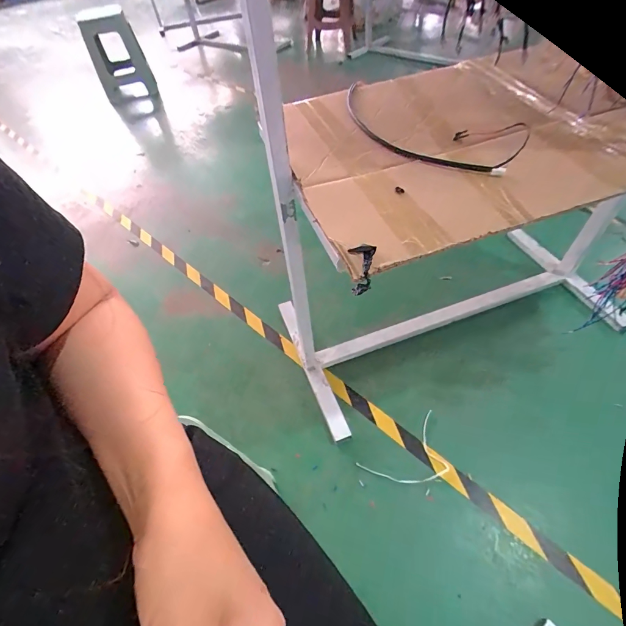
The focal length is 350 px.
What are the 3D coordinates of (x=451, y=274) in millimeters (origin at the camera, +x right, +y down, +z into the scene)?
(453, -127, 1148)

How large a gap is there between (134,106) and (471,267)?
85.33 inches

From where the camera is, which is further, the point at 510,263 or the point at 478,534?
the point at 510,263

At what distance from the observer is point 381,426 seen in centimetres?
93.2

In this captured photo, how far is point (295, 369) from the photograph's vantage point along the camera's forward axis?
3.390 feet

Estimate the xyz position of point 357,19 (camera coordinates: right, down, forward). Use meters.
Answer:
(0.239, -1.567, 1.867)

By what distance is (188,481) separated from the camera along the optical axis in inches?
8.21

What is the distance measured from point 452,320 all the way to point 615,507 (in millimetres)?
580

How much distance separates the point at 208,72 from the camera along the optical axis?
2.330 m

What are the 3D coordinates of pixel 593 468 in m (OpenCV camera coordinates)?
(0.685, 0.380, 0.853)

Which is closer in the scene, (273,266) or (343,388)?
(343,388)

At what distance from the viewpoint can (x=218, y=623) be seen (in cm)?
16.1

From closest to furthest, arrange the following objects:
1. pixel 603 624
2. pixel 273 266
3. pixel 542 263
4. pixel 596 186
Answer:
pixel 596 186 → pixel 603 624 → pixel 542 263 → pixel 273 266

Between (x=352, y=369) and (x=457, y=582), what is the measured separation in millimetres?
524

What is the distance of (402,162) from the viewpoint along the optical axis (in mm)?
557

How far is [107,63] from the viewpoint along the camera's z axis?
2.022 meters

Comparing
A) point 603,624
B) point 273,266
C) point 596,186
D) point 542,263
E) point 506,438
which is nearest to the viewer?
point 596,186

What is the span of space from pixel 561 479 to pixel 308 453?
0.634m

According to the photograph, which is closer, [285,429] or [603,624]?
[603,624]

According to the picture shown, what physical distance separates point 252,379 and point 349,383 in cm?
28.1

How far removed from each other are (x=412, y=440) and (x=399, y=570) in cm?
27.7

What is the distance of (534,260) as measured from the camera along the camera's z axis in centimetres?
115.6

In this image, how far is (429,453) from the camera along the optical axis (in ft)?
2.835
